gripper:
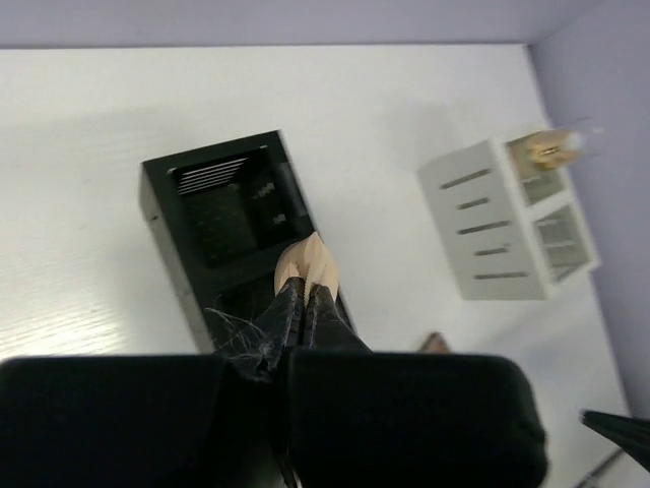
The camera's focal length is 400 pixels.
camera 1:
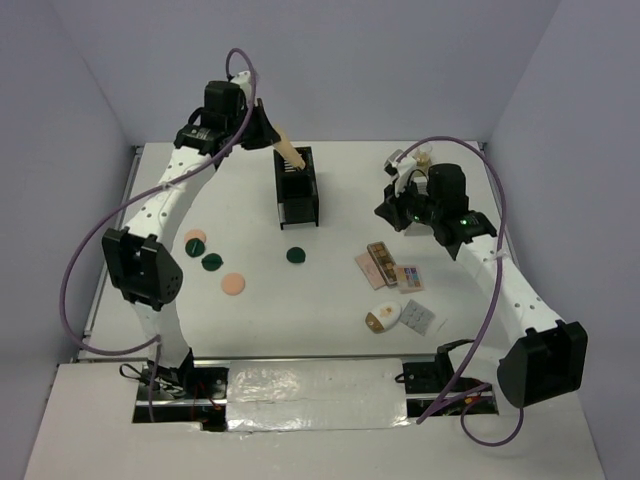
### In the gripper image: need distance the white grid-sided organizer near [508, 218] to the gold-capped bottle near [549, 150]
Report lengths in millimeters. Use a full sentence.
The distance separating the white grid-sided organizer near [508, 218] and the gold-capped bottle near [549, 150] is roughly 82 millimetres.

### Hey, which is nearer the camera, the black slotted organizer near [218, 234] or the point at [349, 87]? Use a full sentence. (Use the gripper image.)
Comparing the black slotted organizer near [218, 234] and the point at [349, 87], the smaller distance from the camera belongs to the black slotted organizer near [218, 234].

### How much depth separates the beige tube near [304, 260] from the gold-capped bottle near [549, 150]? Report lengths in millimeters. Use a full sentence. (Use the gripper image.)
The front-to-back separation from the beige tube near [304, 260] back to the gold-capped bottle near [549, 150] is 283 millimetres.

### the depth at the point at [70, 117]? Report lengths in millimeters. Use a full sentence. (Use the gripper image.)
The camera's distance to the point at [70, 117] comes out to 369 millimetres.

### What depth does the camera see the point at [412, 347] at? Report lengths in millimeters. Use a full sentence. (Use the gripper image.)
The depth of the point at [412, 347] is 501 millimetres.

